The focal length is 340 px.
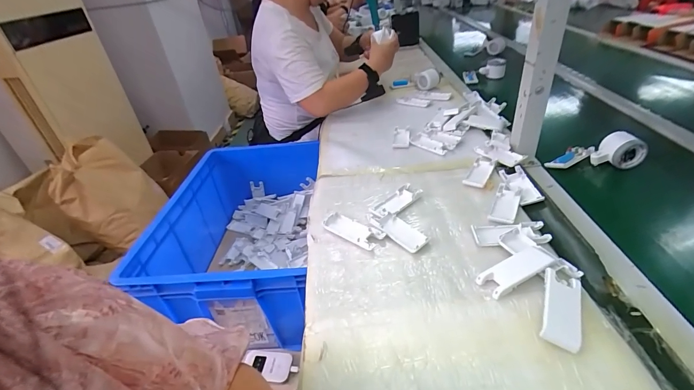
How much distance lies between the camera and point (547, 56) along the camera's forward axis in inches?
23.74

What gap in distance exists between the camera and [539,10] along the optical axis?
0.57 m

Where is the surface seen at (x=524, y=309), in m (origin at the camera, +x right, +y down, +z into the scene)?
(0.215, 0.138, 0.407)

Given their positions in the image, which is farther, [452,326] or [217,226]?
[217,226]

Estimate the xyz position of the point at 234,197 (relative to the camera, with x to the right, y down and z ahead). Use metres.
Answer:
(-0.352, 0.009, 1.057)

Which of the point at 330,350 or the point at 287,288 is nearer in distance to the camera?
the point at 330,350

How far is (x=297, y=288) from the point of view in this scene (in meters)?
0.59

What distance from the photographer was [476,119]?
2.706 feet

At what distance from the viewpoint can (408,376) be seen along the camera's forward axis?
0.36 meters

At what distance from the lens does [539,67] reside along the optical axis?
609 mm

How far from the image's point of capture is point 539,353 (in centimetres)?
36.4

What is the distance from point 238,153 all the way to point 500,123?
71.4 centimetres

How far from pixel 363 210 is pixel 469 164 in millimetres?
256

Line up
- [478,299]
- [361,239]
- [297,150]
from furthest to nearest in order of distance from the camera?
[297,150]
[361,239]
[478,299]

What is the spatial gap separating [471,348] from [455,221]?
0.23 metres

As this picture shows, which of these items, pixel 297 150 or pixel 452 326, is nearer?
pixel 452 326

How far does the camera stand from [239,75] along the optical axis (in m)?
1.07

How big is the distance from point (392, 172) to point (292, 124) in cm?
49.4

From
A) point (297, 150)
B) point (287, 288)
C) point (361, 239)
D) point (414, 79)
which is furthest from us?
point (414, 79)

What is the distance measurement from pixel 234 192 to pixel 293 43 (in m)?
0.47

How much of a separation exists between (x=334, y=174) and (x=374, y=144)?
0.502 ft

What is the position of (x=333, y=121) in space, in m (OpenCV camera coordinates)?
(-0.038, -0.214, 0.973)

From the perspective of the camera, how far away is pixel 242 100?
1.14 meters
